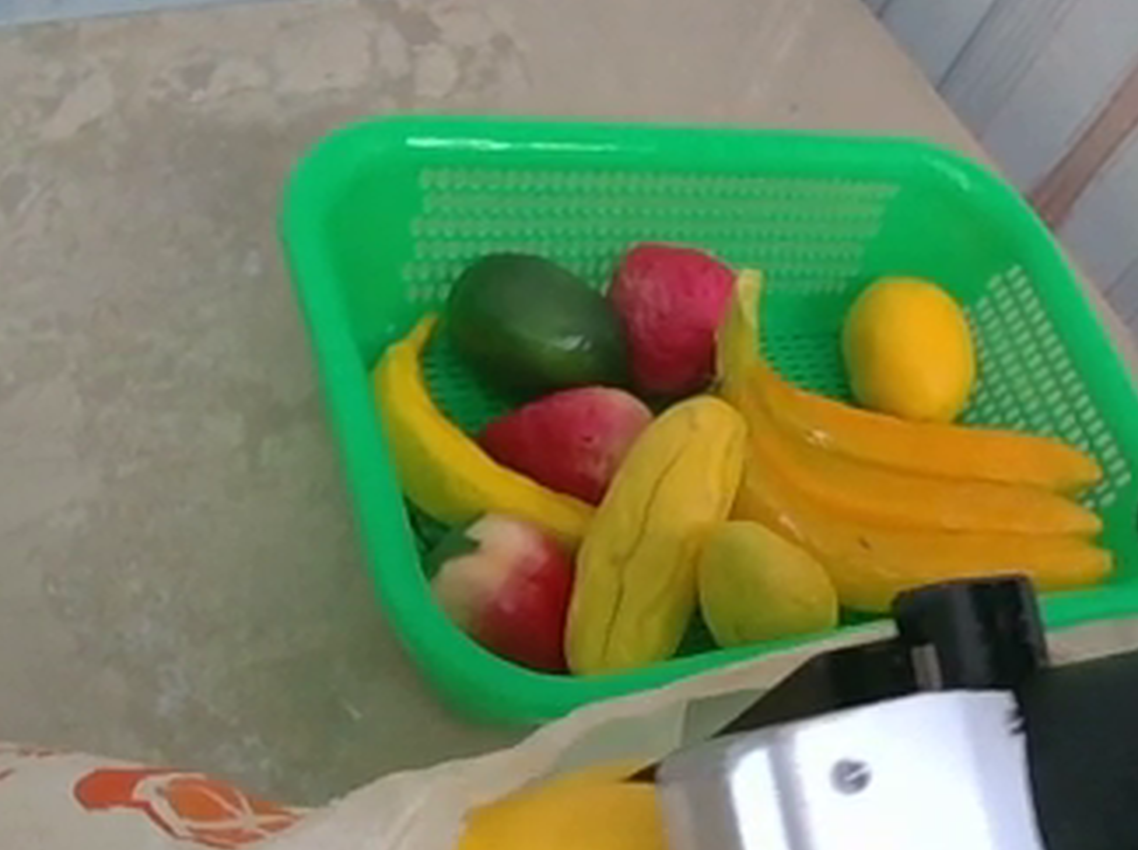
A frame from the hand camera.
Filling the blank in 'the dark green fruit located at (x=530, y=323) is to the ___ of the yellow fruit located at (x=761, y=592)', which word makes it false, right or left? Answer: right
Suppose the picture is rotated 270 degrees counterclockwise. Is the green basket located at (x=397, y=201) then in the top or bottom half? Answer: top
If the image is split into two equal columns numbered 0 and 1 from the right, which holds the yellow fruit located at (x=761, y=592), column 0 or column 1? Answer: column 0
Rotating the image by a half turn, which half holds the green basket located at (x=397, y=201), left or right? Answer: right
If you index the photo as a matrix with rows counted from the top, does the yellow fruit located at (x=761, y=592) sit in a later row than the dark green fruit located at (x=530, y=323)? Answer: yes
